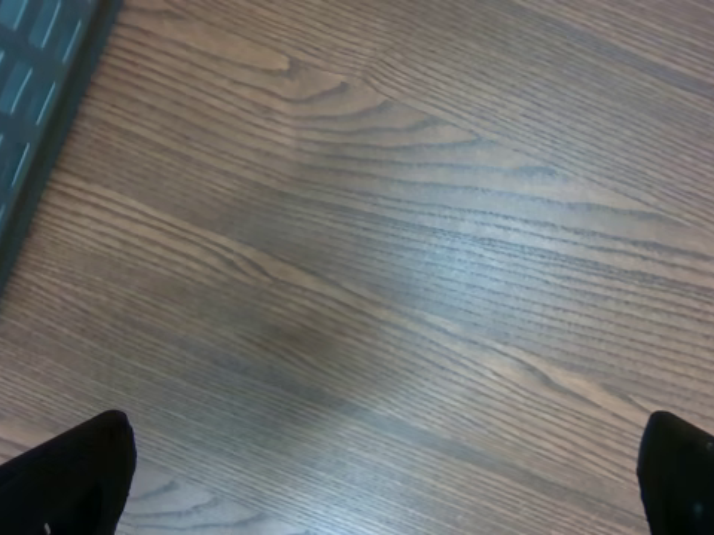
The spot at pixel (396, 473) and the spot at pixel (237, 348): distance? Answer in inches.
The distance is about 5.2 inches.
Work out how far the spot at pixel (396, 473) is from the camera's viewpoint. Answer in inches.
Estimated at 12.5 inches.
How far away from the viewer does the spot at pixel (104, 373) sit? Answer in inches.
Approximately 12.6 inches.
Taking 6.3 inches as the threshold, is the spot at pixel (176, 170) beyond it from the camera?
Yes.
